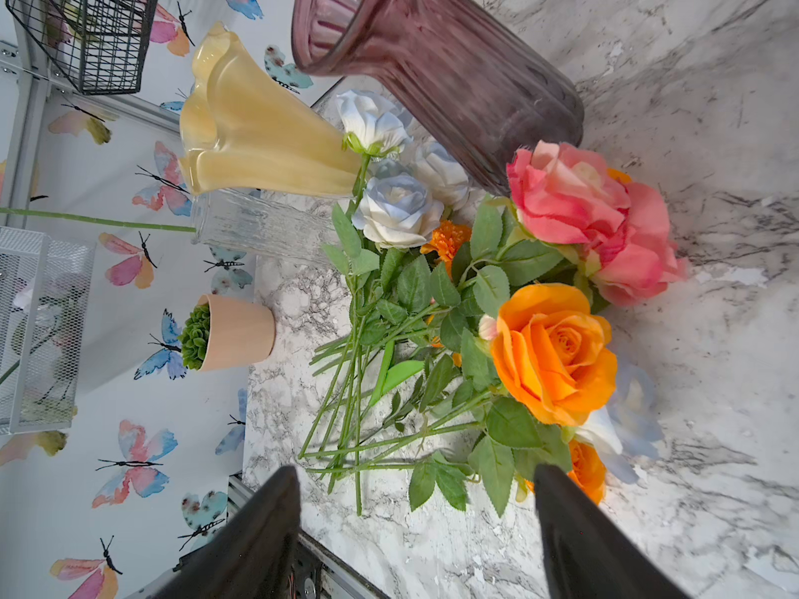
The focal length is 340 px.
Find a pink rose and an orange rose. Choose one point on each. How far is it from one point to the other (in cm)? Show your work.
Pink rose: at (597, 218), depth ≈ 20.1 cm
Orange rose: at (554, 353), depth ≈ 18.5 cm
Gap in the image plane ≈ 8.0 cm
Depth gap = 20.1 − 18.5 = 1.6 cm
Total distance = √(gap in the image plane² + depth gap²) = √(8.0² + 1.6²) = 8.2 cm
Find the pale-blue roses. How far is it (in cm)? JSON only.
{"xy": [395, 208], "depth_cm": 29.2}
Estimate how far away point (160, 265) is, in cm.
72.5
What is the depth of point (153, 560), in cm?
66.6
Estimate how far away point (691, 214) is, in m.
0.228
